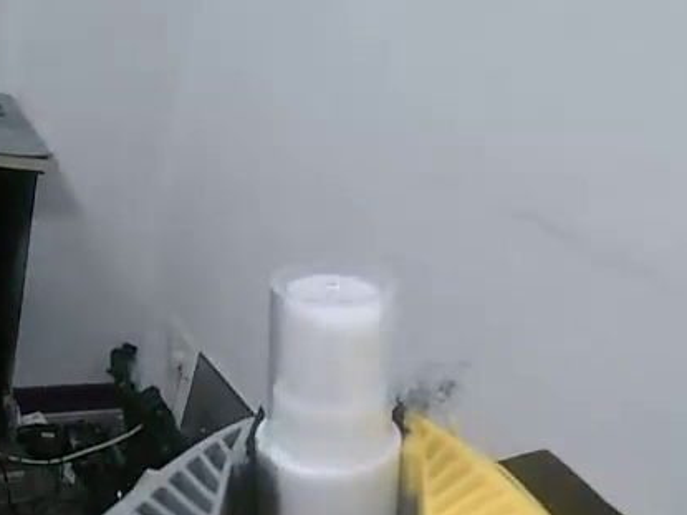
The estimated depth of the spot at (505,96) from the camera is 92.4 cm.
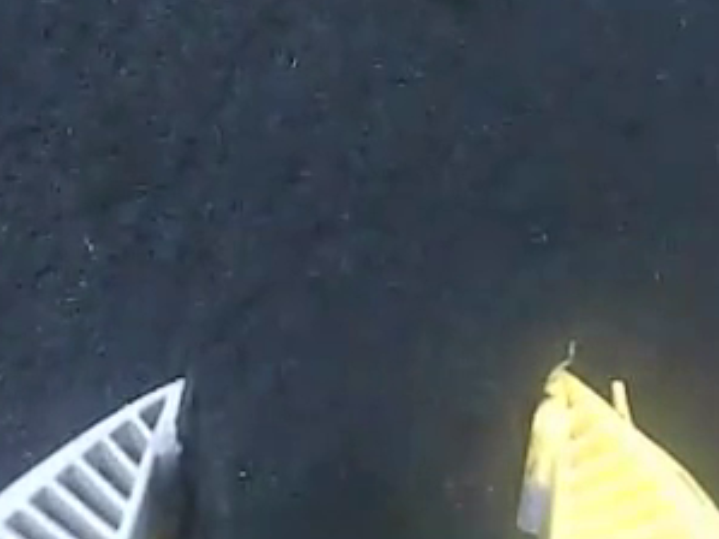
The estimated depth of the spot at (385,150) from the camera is 22.9 cm.
